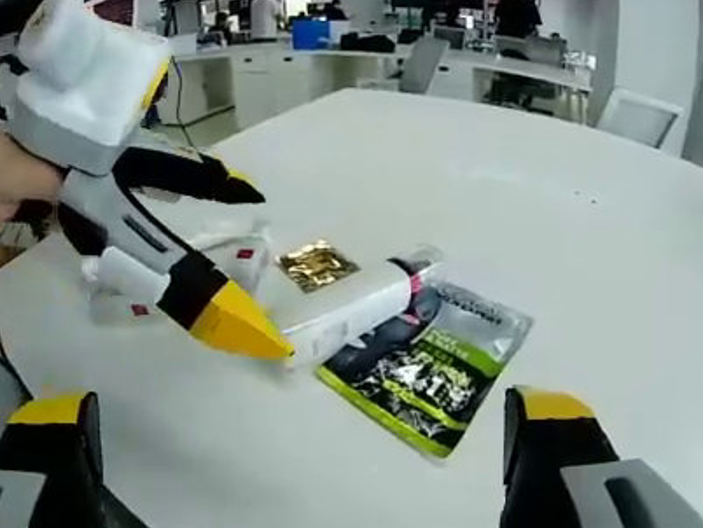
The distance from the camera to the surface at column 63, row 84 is 0.104 m.
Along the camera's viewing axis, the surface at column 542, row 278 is 0.353 m out.
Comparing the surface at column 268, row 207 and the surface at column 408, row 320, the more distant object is the surface at column 268, row 207.
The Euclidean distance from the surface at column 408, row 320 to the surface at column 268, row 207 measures 0.256 m.
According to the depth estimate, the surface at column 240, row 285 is 0.308 m from the camera.
